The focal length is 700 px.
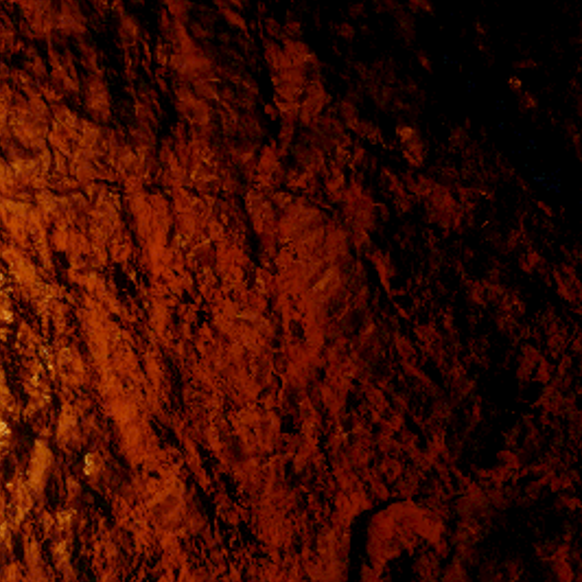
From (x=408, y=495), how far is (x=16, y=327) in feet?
4.00

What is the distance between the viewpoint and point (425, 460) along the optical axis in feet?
5.41

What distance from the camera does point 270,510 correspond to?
1.85 meters

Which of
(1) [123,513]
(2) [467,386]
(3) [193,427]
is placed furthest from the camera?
(1) [123,513]

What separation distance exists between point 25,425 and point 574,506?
1470mm

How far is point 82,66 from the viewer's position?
1.82 m

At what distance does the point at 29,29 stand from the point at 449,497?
165 centimetres

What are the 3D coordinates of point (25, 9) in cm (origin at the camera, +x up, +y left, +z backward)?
(80, 76, -193)

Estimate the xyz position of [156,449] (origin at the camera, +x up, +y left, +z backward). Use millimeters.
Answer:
(-454, 388, -1939)

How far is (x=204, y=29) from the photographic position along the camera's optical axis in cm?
168

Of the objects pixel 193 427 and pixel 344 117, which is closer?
pixel 344 117

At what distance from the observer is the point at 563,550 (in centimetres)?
162

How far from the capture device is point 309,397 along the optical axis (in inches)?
67.6

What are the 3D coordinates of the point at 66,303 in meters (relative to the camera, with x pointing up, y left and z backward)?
(-0.04, 0.67, -1.99)

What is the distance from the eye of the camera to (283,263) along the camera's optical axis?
1.71 meters

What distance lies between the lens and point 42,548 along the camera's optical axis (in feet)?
6.73

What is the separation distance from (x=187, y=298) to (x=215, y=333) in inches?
4.7

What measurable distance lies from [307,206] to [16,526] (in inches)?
53.6

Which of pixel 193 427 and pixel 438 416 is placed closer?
pixel 438 416

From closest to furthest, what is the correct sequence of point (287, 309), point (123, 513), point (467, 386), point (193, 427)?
point (467, 386)
point (287, 309)
point (193, 427)
point (123, 513)

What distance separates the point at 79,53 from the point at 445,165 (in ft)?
3.22

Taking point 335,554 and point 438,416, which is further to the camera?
point 335,554

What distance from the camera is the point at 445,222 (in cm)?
153
